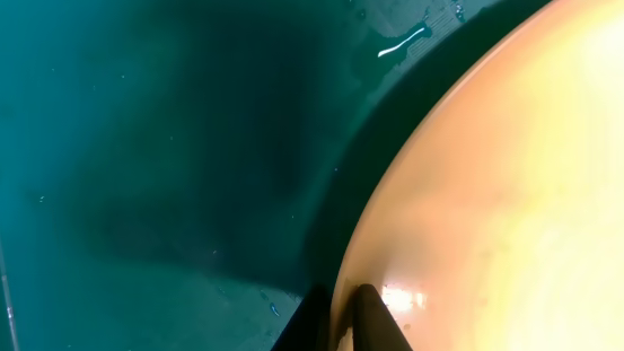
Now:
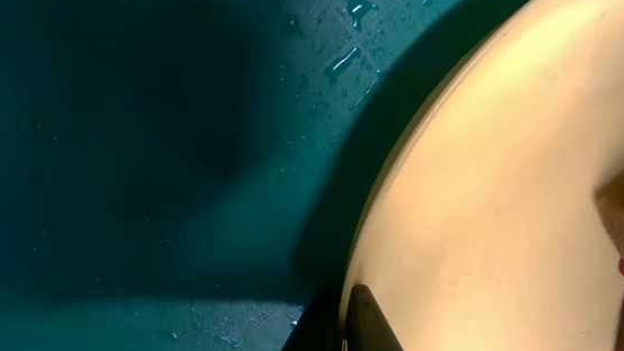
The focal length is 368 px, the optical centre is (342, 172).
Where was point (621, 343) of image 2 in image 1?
out of view
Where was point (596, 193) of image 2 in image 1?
out of view
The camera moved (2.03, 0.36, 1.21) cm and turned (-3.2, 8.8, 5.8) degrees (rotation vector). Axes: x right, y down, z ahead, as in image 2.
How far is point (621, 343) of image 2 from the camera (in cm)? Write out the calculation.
In image 1: out of view, so can't triangulate
Depth by eye ≈ 13.4 cm
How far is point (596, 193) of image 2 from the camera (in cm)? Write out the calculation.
In image 1: out of view, so can't triangulate
Depth by eye ≈ 11.0 cm
